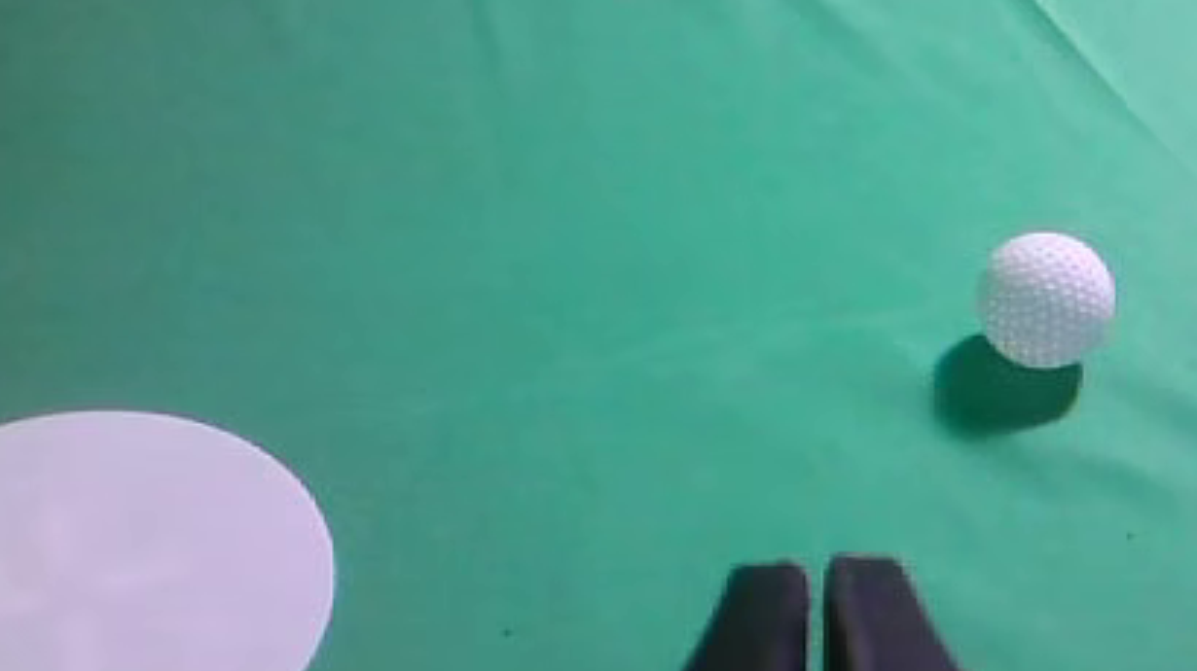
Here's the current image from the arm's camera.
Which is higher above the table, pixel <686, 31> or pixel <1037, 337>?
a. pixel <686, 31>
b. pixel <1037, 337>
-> b. pixel <1037, 337>
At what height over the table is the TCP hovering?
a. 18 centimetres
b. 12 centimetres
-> a. 18 centimetres
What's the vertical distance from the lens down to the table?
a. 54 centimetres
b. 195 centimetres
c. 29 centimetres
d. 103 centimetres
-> c. 29 centimetres
